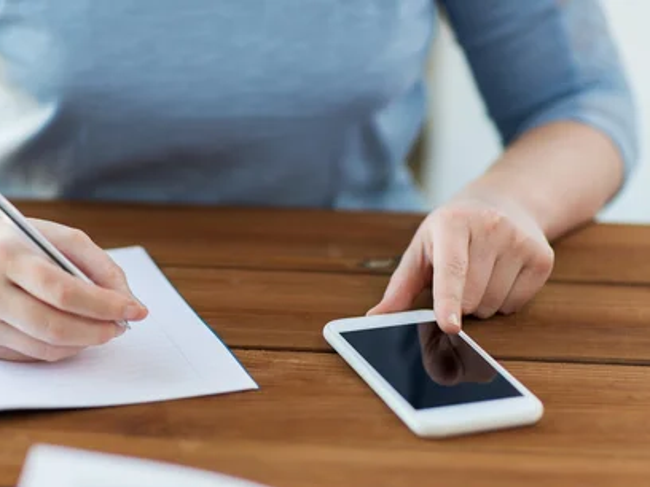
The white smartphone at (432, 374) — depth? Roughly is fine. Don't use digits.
twenty-eight inches

